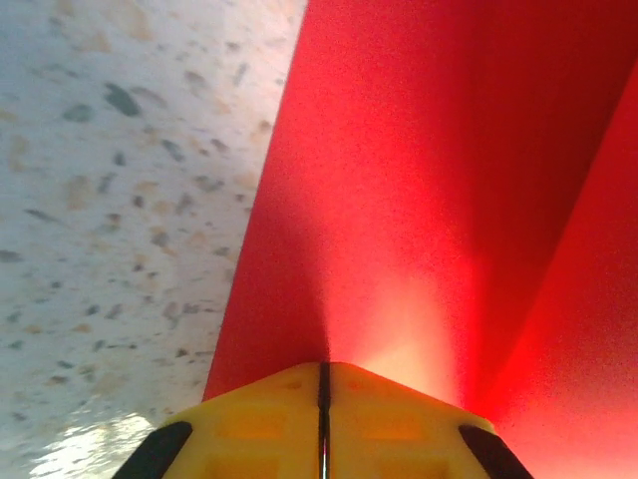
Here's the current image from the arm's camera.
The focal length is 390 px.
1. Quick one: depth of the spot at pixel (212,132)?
It's about 6.1 cm away.
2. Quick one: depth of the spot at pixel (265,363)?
It's about 8.3 cm away.
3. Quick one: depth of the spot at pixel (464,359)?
It's about 10.6 cm away.
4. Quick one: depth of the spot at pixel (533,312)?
It's about 10.6 cm away.
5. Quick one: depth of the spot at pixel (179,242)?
It's about 6.6 cm away.
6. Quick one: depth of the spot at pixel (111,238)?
It's about 6.1 cm away.
